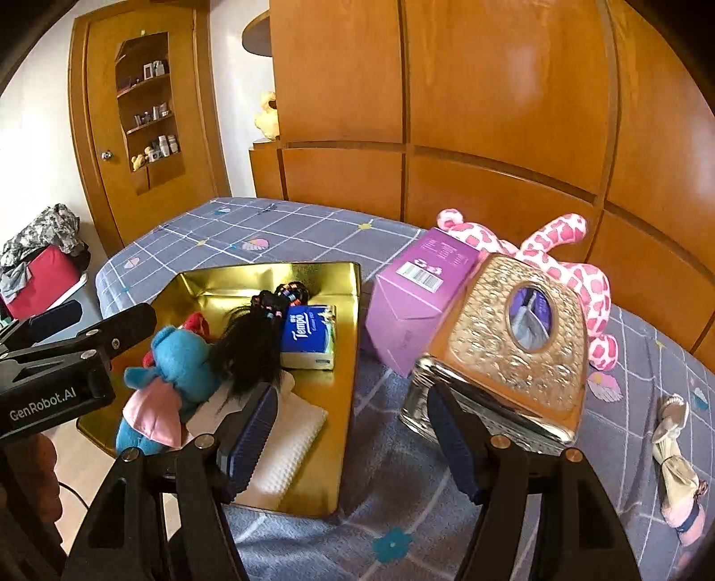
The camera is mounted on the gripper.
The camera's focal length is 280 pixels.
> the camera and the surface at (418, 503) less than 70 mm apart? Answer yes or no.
no
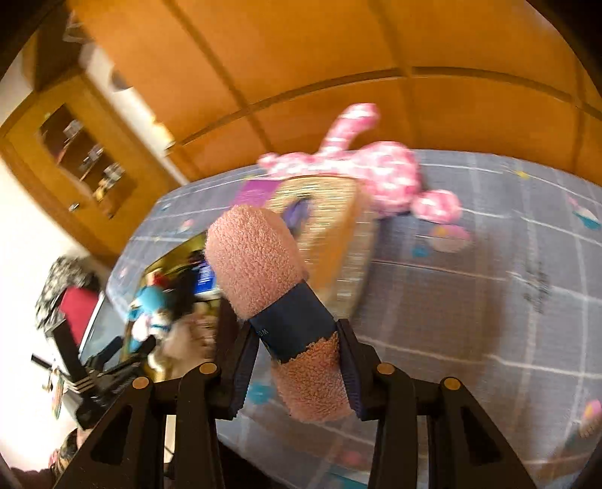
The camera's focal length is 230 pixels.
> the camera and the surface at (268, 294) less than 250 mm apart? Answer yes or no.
yes
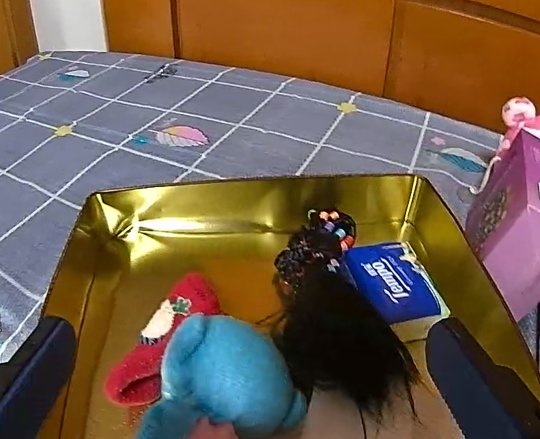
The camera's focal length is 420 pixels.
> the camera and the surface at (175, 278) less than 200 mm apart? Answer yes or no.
no
